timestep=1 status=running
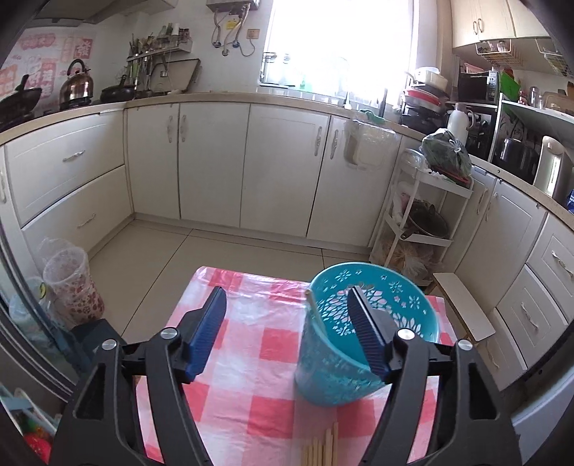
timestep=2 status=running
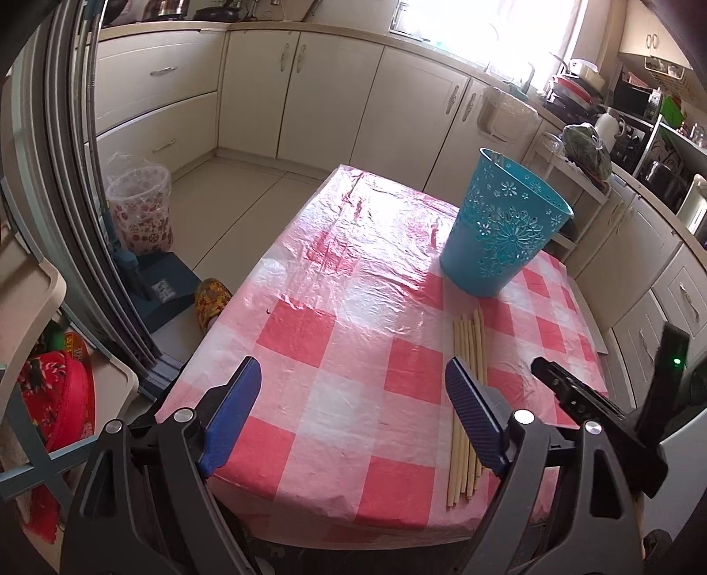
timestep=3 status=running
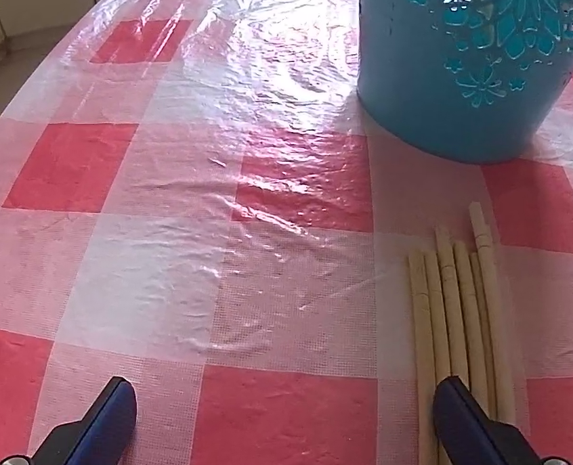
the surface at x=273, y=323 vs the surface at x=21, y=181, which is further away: the surface at x=21, y=181
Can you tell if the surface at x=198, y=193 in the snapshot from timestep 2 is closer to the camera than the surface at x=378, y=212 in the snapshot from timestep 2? nope
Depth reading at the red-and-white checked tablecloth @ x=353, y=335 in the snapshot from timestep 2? 9.3 inches
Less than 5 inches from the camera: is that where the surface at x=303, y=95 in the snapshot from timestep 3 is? nope
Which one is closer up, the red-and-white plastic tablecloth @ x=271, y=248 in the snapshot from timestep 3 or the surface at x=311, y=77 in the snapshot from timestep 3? the red-and-white plastic tablecloth @ x=271, y=248 in the snapshot from timestep 3
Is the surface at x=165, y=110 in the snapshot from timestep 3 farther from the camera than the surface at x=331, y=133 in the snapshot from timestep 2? nope
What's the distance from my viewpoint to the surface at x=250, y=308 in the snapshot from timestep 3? 5.3 inches
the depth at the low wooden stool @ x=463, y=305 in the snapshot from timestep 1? 24.0 inches
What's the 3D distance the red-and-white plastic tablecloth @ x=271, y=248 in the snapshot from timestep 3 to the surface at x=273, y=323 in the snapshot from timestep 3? 1.2 inches
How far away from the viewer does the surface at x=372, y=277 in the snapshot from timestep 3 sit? 5.7 inches
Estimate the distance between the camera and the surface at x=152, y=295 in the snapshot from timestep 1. 31.6 inches
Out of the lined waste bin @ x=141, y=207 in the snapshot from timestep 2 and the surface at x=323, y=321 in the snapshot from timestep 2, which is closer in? the surface at x=323, y=321 in the snapshot from timestep 2
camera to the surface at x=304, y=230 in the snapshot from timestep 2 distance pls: 12.3 inches
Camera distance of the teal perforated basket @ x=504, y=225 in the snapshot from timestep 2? 9.7 inches
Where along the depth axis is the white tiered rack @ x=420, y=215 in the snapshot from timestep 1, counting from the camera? 37.9 inches
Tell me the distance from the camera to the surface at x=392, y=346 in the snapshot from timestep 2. 9.5 inches
